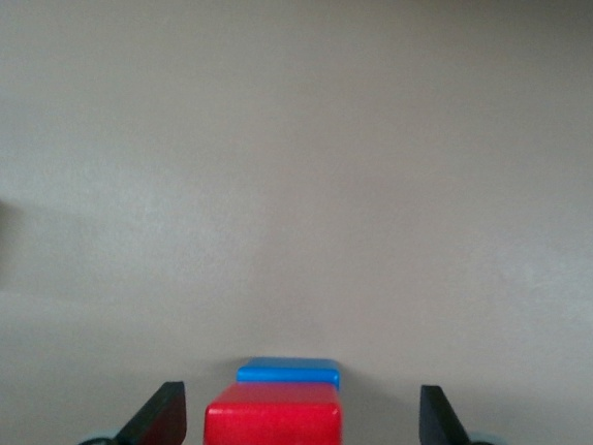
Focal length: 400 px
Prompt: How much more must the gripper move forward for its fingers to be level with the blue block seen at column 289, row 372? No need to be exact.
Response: Approximately 3 centimeters

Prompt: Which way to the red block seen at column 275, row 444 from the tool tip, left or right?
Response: Left

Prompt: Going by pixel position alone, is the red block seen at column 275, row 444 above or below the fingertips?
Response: Below

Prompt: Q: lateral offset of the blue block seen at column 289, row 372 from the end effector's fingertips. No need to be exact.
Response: Left by 1 centimeter

